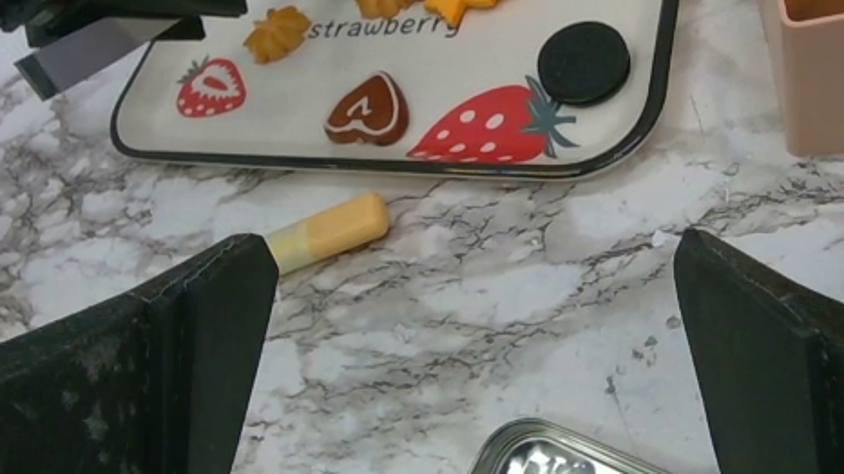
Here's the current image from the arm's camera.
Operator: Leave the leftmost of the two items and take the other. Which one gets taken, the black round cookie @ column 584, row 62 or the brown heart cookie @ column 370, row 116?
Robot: The black round cookie.
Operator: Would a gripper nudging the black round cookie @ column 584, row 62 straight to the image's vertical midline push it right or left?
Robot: Left.
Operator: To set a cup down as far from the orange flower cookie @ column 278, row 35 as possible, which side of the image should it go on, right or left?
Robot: Right.
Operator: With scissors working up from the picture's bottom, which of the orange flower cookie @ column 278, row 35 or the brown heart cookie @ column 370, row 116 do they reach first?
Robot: The brown heart cookie.
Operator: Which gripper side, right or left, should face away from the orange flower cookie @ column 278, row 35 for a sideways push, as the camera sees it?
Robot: Right.
